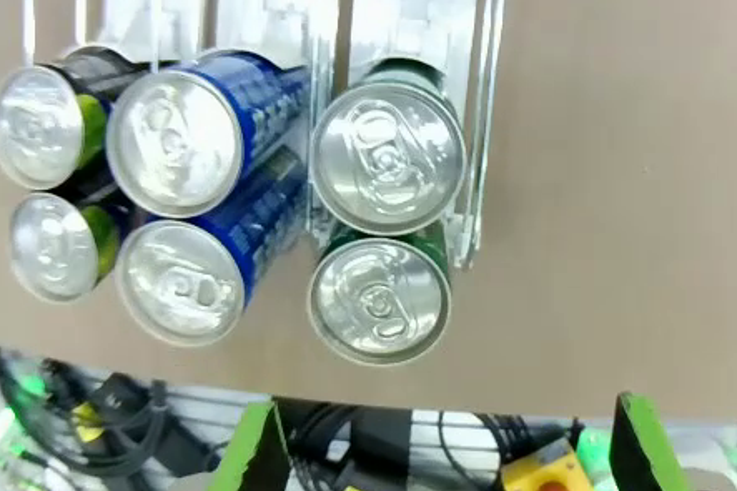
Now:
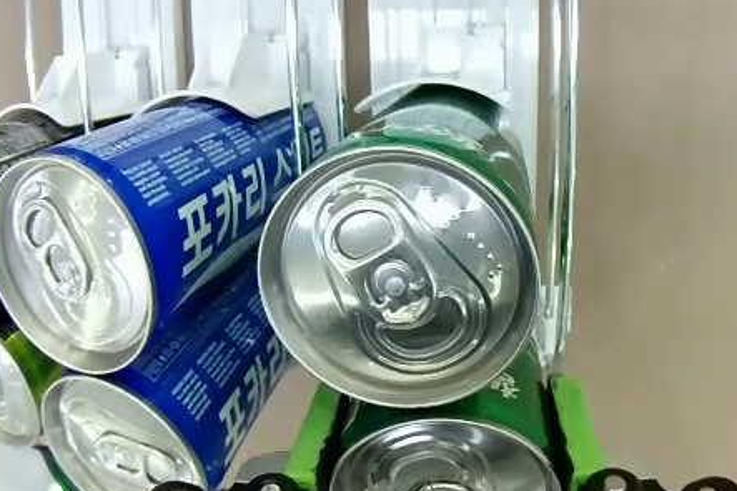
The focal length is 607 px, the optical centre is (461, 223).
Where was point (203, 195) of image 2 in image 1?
[262, 110]
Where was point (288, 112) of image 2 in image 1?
[300, 68]
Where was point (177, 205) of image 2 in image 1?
[252, 113]
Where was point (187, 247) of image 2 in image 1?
[254, 139]
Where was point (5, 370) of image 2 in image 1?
[73, 236]
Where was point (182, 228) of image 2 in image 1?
[253, 127]
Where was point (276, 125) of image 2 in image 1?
[290, 77]
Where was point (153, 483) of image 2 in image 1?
[200, 303]
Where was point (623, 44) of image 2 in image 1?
[533, 43]
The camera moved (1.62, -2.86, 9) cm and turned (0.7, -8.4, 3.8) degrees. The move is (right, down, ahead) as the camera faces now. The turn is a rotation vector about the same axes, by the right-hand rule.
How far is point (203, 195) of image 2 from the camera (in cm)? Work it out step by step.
Match in image 1: (262, 110)
Lens distortion: too large to triangulate
Estimated depth ≈ 13.6 cm
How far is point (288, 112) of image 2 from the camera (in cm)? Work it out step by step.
Match in image 1: (300, 68)
Lens distortion: too large to triangulate
Estimated depth ≈ 20.3 cm
